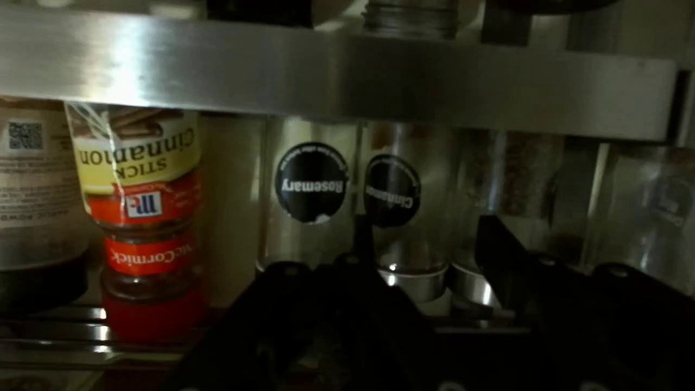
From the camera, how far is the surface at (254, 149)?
approximately 199 millimetres

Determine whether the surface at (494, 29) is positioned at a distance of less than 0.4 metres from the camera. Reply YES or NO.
YES

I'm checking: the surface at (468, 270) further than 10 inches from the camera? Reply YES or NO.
NO

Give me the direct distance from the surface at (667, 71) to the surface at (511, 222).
approximately 76 millimetres

